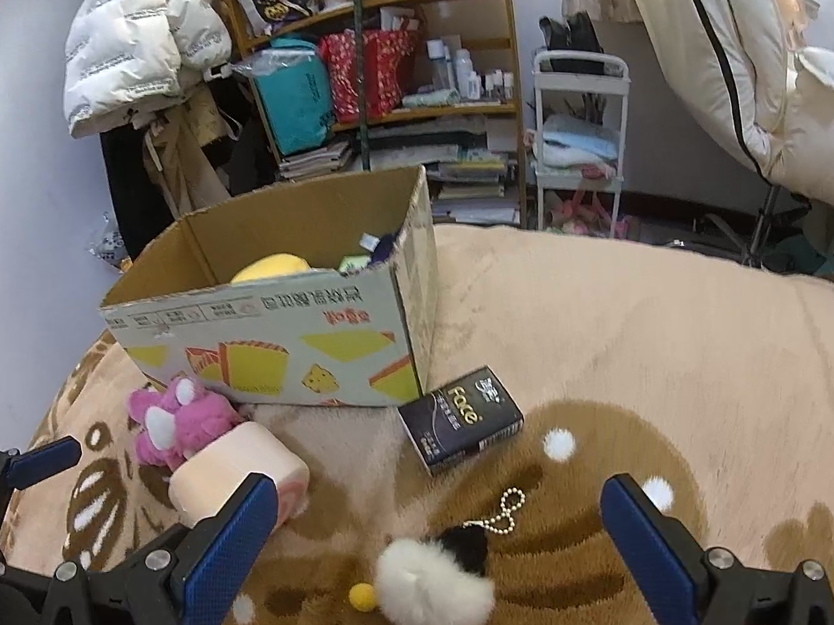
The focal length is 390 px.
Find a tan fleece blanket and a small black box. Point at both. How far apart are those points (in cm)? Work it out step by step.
Tan fleece blanket: at (661, 370), depth ≈ 24.7 cm
Small black box: at (467, 415), depth ≈ 22.5 cm
Offset across the image ≈ 14.7 cm
Depth offset = 24.7 - 22.5 = 2.2 cm
Distance = √(offset across the image² + depth offset²) = √(14.7² + 2.2²) = 14.9 cm
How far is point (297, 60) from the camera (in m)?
0.657
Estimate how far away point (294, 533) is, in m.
0.211
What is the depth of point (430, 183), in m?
0.979
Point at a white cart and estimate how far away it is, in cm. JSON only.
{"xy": [564, 82], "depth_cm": 56.0}
